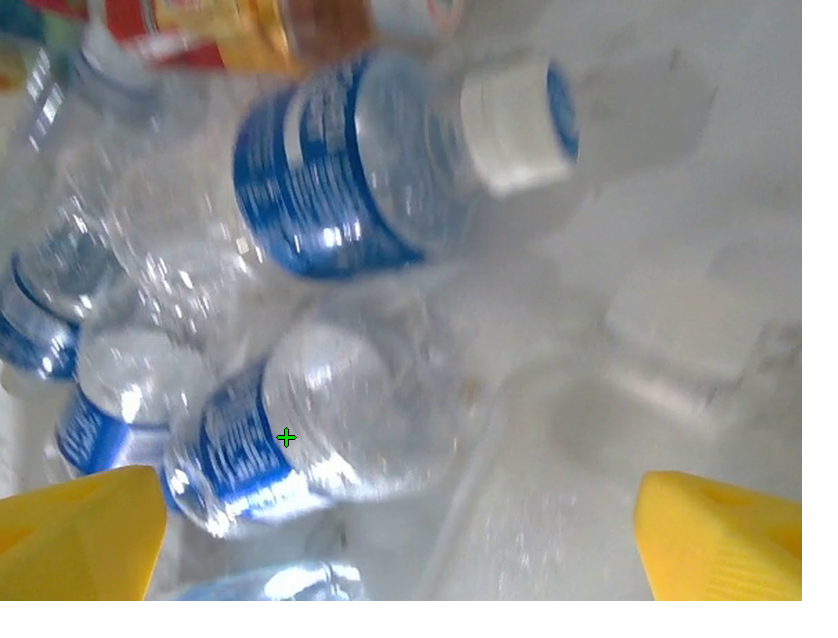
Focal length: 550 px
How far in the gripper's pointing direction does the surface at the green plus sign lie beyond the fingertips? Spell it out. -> Two inches
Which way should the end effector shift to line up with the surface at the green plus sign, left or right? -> Left
